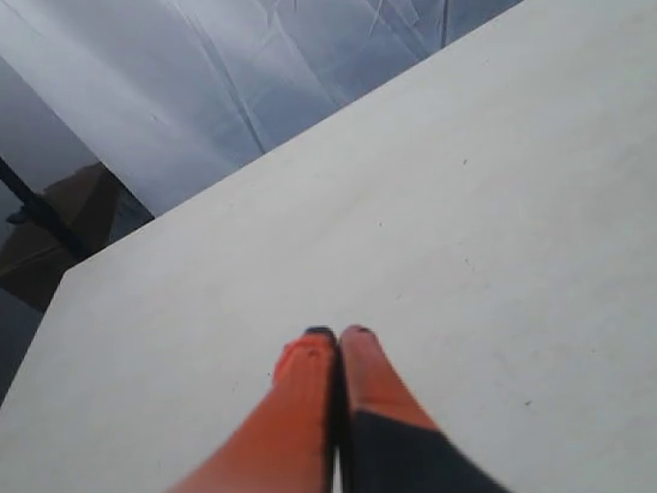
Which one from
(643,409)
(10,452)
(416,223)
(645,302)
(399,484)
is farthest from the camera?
(10,452)

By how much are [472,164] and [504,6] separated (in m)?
0.411

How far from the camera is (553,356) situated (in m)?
0.307

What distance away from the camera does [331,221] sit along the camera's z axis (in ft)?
1.684

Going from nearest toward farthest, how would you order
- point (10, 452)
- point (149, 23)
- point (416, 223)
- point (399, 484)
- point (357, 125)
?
point (399, 484) < point (416, 223) < point (10, 452) < point (357, 125) < point (149, 23)

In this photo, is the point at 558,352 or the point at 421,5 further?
the point at 421,5

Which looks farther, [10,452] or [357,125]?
[357,125]

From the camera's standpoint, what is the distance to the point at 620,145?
1.285 ft

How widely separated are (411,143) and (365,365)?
458 millimetres

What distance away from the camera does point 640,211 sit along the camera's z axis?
13.53 inches

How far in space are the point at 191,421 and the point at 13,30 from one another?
55.8cm

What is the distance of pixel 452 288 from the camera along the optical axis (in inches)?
14.90

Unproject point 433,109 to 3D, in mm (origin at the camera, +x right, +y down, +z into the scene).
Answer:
(101, -132, 562)

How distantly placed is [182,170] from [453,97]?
1.399ft

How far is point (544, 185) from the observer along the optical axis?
40.2 centimetres

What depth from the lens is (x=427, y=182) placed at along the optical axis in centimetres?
47.9

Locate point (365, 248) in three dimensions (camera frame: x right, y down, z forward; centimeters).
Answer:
(2.8, 0.2, 45.8)

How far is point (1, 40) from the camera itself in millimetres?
716

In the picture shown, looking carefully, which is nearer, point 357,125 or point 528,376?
point 528,376

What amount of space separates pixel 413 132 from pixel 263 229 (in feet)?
0.559

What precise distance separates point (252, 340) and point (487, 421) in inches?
8.02

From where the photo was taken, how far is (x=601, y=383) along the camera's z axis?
0.933 ft

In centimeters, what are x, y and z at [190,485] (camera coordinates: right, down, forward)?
(-1.5, 2.6, 6.7)
